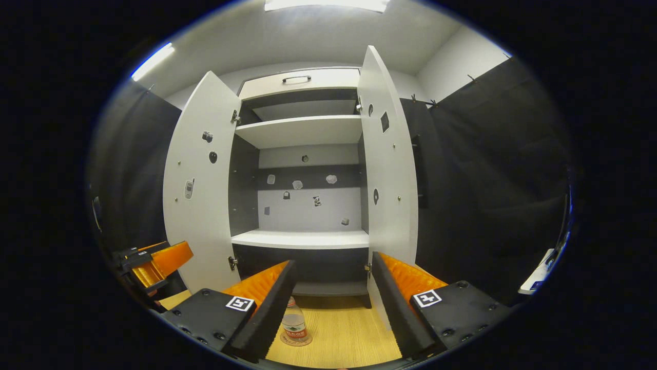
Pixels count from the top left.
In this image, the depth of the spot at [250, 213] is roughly 69.3 cm.
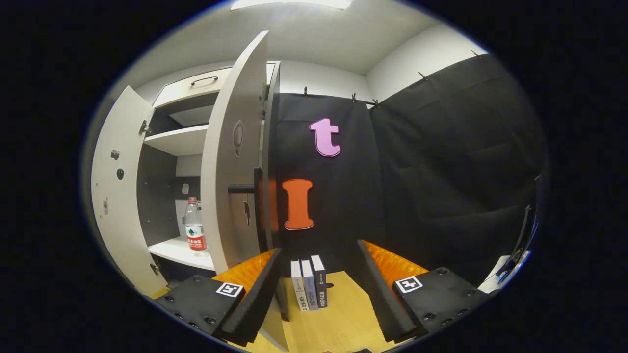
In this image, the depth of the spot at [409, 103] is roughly 76.7 cm.
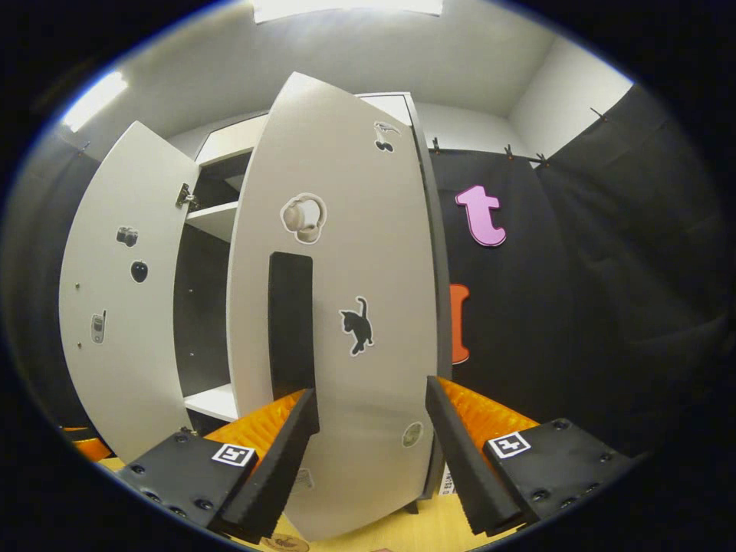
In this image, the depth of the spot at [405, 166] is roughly 34.9 cm.
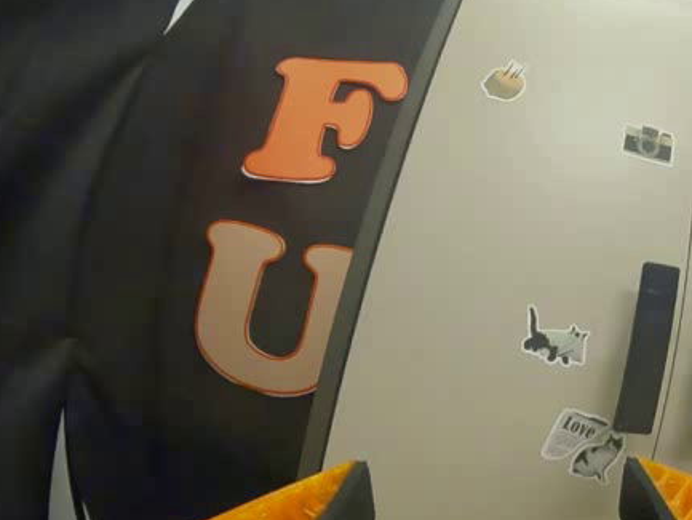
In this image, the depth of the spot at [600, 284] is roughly 35.6 cm.
